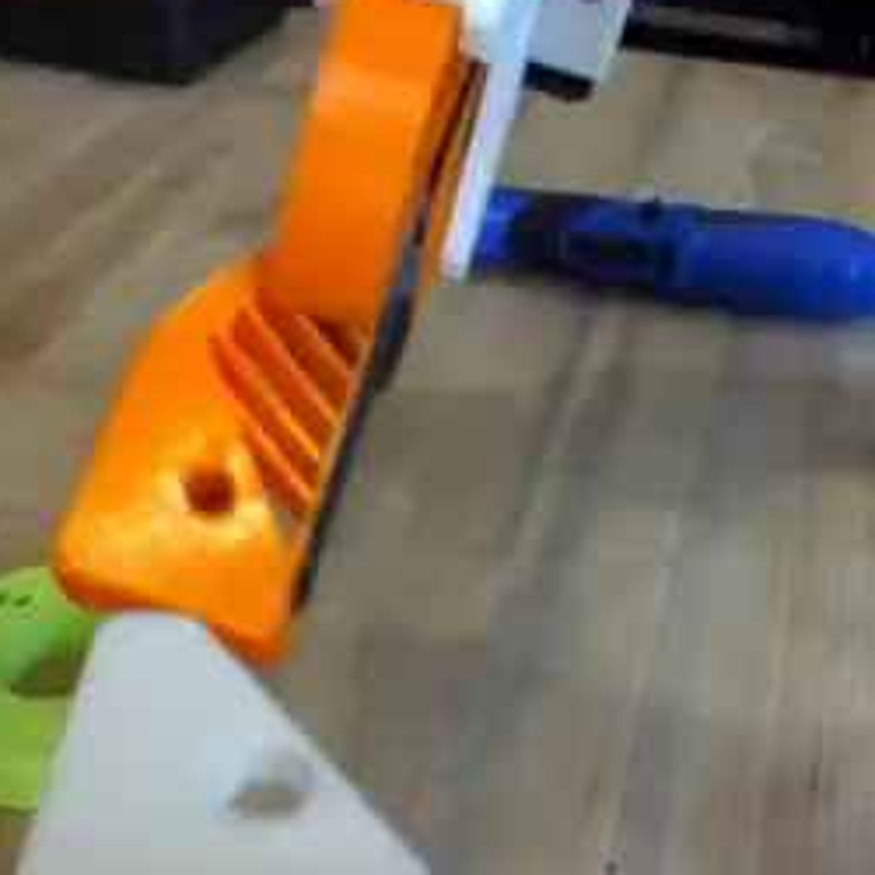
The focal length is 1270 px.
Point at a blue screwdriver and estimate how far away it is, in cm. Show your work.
Pixel: (691, 253)
Edges: (690, 302), (700, 208)
Span in the image = √((700 − 690)² + (302 − 208)²) = 95 px
Real span ≈ 4.4 cm
Depth = focal length × real span / span in the image = 1270 × 4.4 / 95 = 58.8 cm
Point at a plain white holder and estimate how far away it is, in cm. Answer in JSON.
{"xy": [201, 855], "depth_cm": 10.1}
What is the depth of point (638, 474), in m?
0.504
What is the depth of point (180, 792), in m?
0.107
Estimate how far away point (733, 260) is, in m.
0.587
